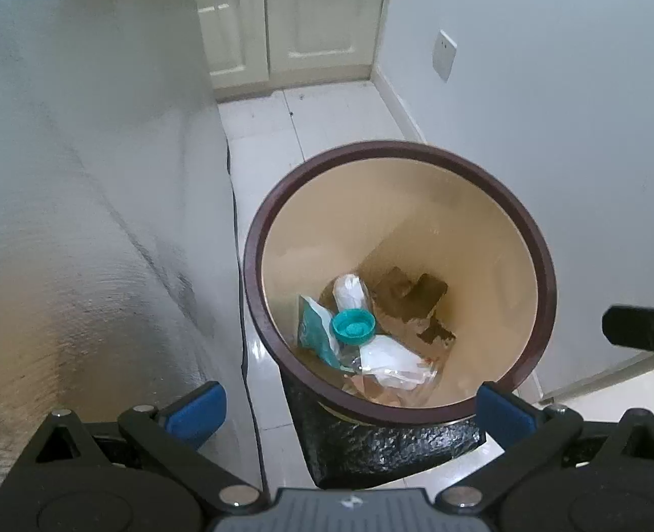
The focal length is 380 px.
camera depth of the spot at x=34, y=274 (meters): 0.13
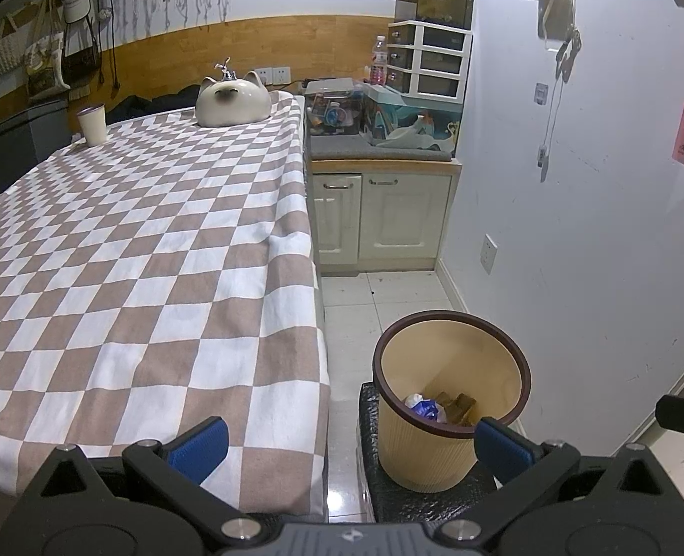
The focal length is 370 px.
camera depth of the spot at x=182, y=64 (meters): 1.46
